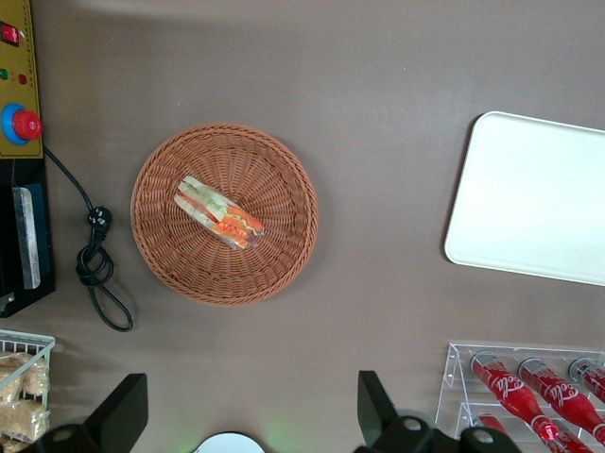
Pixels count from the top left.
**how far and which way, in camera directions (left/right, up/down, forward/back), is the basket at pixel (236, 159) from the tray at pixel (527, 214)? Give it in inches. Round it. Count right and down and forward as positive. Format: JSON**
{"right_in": -20, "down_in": -3, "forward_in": -2}

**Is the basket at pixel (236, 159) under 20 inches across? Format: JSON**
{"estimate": true}

